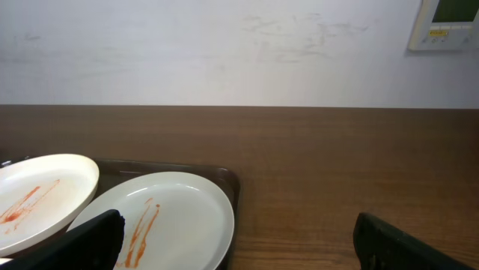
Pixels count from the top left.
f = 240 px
Gripper needs clearance from the brown tray at <118, 171>. Right or left?
right
Please state how far the streaked plate at <174, 206> has to travel left/right, up/down and forward/back, in directions relative to the camera, to get to the brown tray at <118, 171>.
left 110 mm, up 36 mm and forward 73 mm
